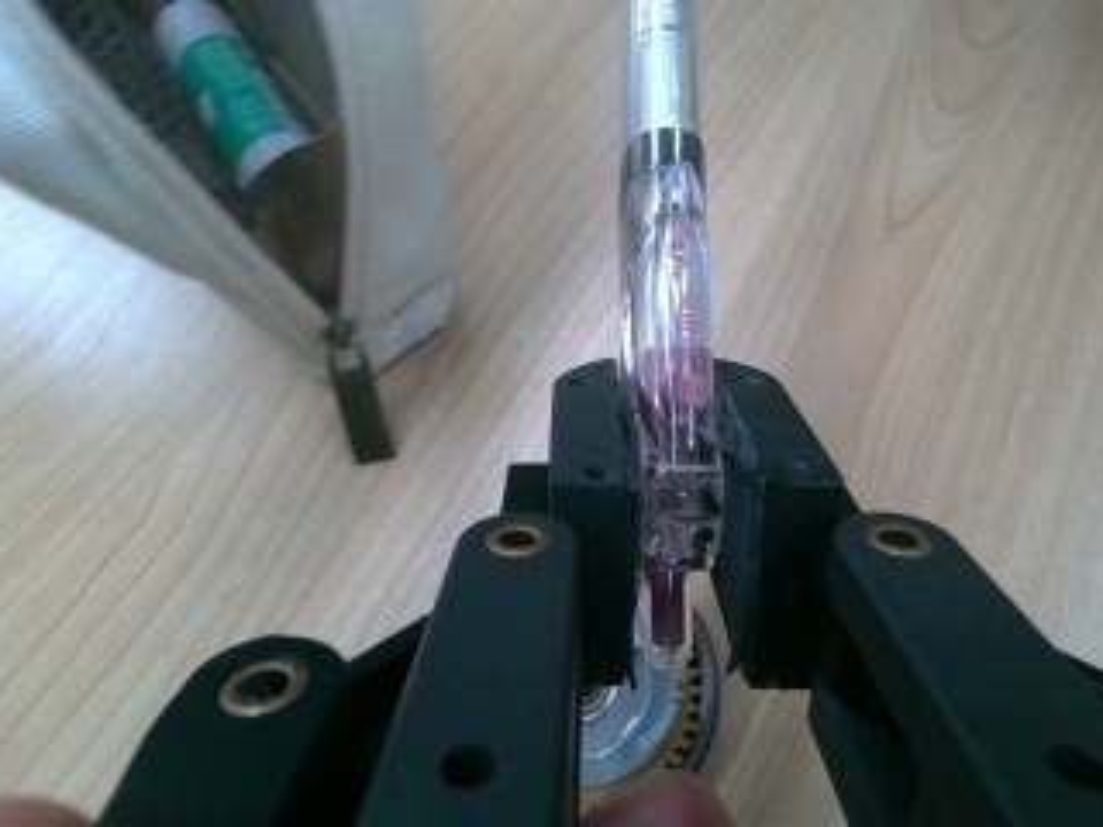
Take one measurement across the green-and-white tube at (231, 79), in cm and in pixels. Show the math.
True size ≈ 2.1 cm
Opposite edges: (198, 103), (257, 62)
Size in pixels = √((257 − 198)² + (103 − 62)²) = 72 px
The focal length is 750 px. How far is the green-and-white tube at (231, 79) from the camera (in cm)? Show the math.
Distance from the camera = focal length × true size / size in pixels = 750 × 2.1 / 72 = 21.9 cm
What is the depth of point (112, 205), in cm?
12.0
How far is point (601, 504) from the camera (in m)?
0.08
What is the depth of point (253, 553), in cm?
16.5
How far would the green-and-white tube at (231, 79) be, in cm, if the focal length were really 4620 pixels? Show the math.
Distance from the camera = focal length × true size / size in pixels = 4620 × 2.1 / 72 = 134.8 cm
